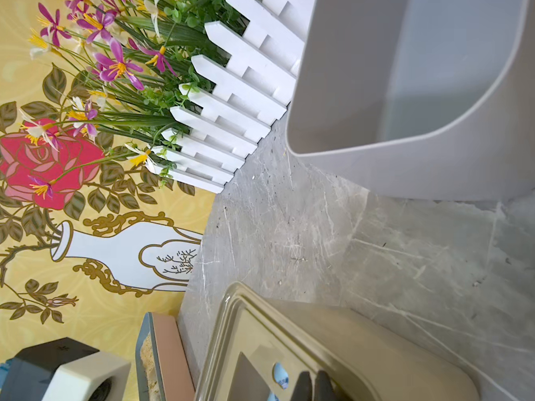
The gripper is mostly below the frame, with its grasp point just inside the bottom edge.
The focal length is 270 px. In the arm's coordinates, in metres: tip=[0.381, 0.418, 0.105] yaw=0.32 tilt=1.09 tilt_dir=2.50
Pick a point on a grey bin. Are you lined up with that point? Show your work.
Grey bin: at (458, 59)
Going straight down, the gripper lands at: (434, 368)
Gap right in the picture ≈ 0.047 m
Gap up in the picture ≈ 0.183 m
Picture right, in the arm's axes = (cos(yaw), sin(yaw)) = (cos(0.32), sin(0.32)) = (0.949, 0.315)
Picture up, in the arm's axes = (-sin(yaw), cos(yaw)) = (-0.315, 0.949)
Move = gap right × picture right + gap up × picture up = 0.047 × (0.949, 0.315) + 0.183 × (-0.315, 0.949) = (-0.013, 0.188) m
Goal = tip + move = (0.381, 0.418) + (-0.013, 0.188) = (0.368, 0.606) m
Distance to move = √((-0.013)² + 0.188²) = 0.188 m
Lined up (within 0.02 m)? 0.188 ≥ 0.02, so no
